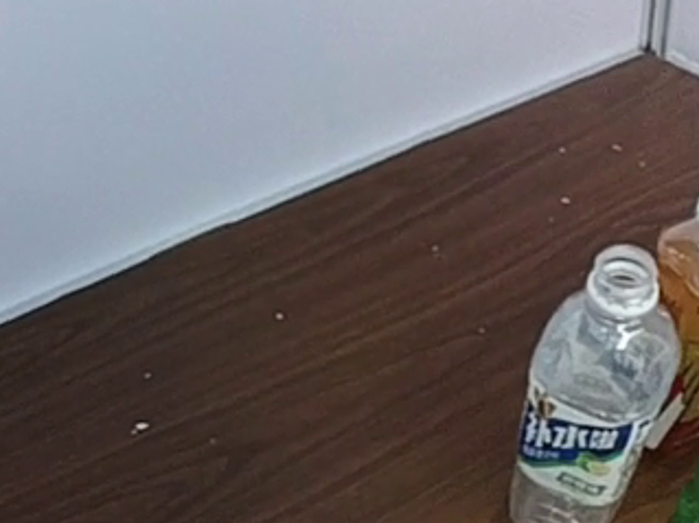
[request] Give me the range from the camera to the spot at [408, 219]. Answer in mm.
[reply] Roughly 647 mm from the viewpoint.
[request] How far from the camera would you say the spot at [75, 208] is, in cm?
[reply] Estimated at 60.5 cm.
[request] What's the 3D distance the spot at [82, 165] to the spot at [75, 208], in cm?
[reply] 4.2 cm
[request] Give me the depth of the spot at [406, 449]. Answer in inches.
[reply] 18.3 in from the camera.
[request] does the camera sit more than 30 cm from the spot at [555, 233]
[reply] Yep
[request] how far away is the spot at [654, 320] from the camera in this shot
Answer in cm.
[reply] 30.6 cm from the camera.
